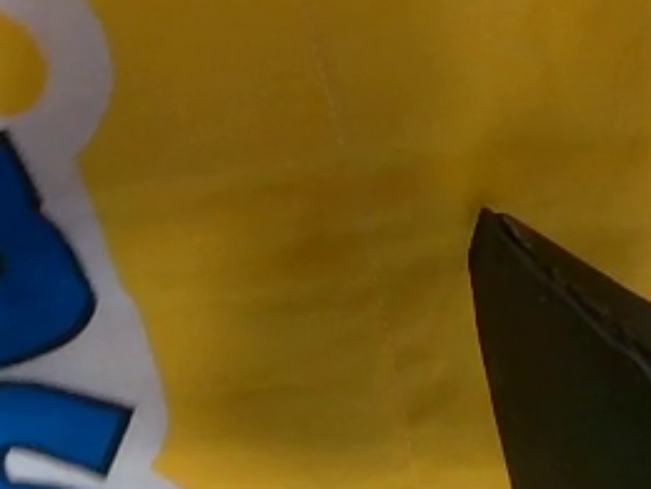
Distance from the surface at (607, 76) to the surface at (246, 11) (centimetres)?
roughly 5.3 cm
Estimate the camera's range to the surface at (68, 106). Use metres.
0.145 m or so.
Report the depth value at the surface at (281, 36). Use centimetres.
Its depth is about 13.9 cm.
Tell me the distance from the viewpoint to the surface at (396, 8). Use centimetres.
Maybe 13.7 cm.
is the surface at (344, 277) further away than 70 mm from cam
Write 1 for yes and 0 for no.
1
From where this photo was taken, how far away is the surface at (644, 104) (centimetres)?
Depth: 14.7 cm.
